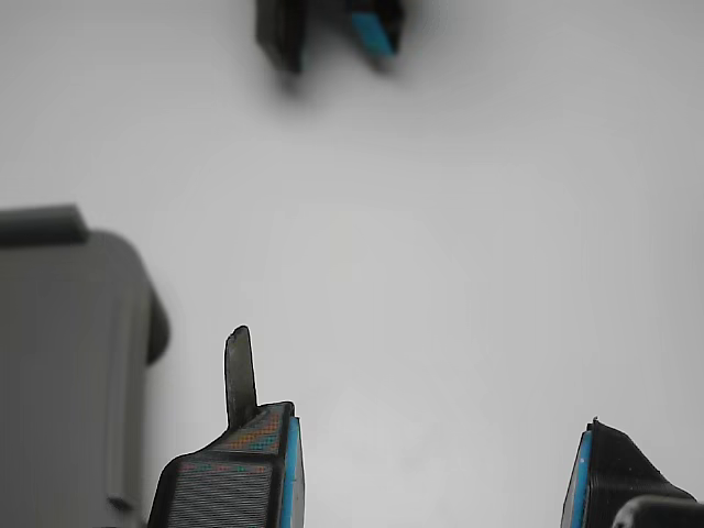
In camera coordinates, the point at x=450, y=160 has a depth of 0.42 m.
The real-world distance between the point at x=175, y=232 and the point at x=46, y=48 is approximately 0.20 m.
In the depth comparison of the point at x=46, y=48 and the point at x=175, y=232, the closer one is the point at x=175, y=232.
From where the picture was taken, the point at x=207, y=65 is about 0.45 m away.
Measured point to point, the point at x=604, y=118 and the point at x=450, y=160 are 0.11 m apart.
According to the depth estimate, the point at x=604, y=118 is 0.43 m from the camera.
